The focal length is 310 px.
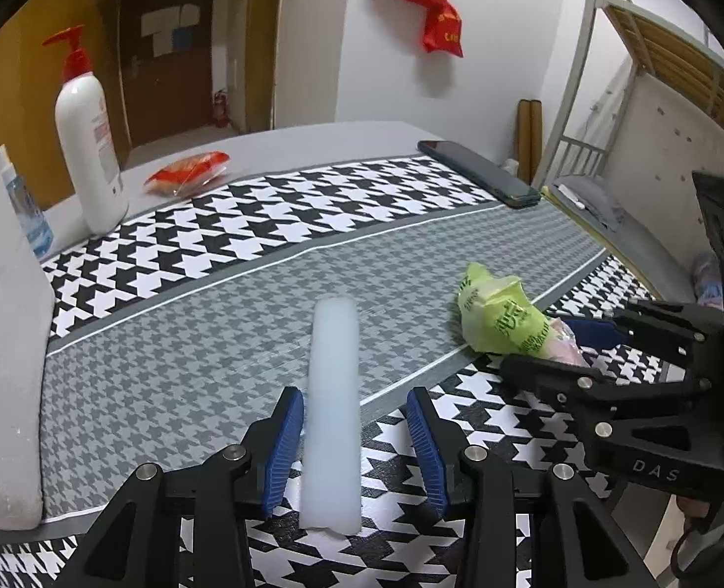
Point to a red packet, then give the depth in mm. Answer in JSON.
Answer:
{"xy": [188, 170], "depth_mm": 231}

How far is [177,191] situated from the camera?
22.9 cm

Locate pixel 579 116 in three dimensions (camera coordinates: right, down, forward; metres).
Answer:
(1.482, -1.251, 1.420)

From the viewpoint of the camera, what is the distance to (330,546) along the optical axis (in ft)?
0.276

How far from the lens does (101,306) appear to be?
0.145 meters

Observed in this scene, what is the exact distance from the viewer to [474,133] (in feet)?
5.203

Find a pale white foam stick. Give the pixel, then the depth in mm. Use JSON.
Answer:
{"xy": [332, 408], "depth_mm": 120}

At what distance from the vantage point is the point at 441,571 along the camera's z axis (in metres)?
0.078

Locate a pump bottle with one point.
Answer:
(89, 155)

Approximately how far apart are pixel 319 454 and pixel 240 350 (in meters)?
0.065

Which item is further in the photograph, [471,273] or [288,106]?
[288,106]

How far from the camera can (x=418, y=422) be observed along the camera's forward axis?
0.098 meters

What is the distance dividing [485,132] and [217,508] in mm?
2075

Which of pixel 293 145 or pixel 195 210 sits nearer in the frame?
pixel 195 210

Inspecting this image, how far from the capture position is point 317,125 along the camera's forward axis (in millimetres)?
414

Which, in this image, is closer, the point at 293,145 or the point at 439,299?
the point at 439,299

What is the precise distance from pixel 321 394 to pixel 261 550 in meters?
0.072

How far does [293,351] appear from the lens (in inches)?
5.67

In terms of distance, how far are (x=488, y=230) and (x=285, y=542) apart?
264mm

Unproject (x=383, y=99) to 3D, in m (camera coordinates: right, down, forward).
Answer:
(0.101, -0.883, 1.173)
